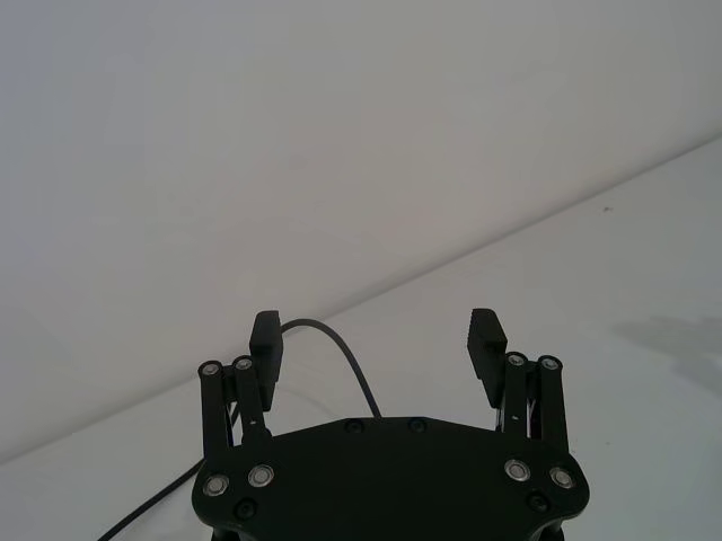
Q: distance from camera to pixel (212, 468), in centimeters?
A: 10.3cm
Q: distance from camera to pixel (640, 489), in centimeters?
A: 24.9cm
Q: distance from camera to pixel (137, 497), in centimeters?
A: 33.6cm
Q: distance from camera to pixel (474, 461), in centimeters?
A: 10.3cm
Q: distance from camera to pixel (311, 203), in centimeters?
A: 39.7cm
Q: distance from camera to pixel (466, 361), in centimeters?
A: 37.6cm
